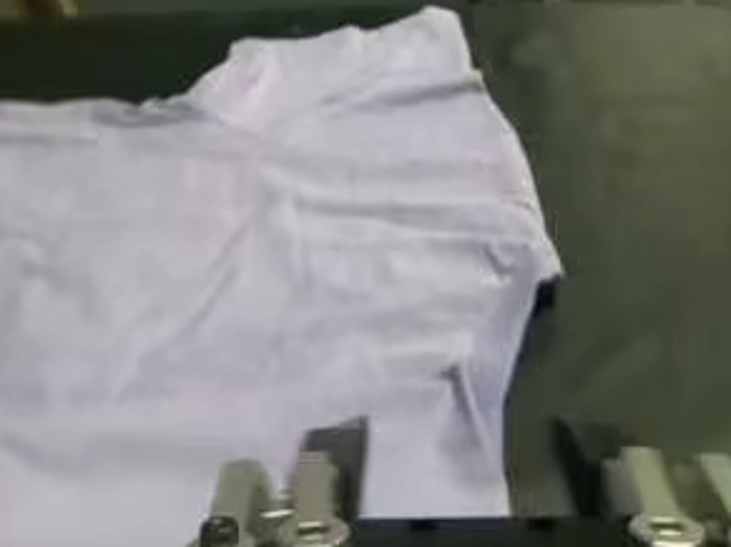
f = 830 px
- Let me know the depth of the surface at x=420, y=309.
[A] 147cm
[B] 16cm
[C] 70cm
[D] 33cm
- [D] 33cm
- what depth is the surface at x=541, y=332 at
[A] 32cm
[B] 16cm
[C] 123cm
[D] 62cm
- [A] 32cm
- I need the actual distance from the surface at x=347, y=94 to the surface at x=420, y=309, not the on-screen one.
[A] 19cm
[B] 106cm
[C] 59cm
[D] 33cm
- [A] 19cm
